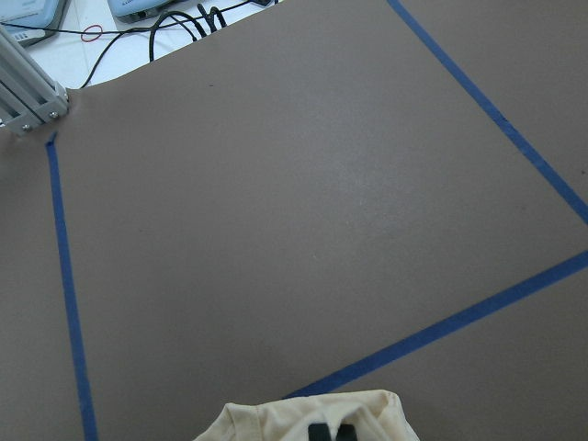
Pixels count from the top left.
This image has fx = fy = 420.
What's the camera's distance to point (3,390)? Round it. It's roughly 34 cm from the lens.
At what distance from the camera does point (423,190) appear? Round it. Maybe 34 cm.
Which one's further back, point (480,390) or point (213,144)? That's point (213,144).
